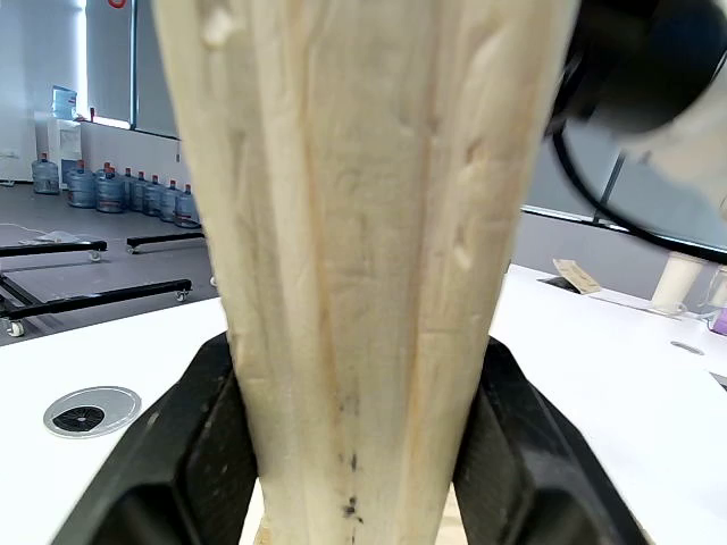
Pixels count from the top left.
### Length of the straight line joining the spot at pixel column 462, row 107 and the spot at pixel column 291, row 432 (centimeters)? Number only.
6.0

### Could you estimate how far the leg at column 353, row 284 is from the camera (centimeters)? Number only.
5.3

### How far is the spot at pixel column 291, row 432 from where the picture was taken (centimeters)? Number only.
6.5

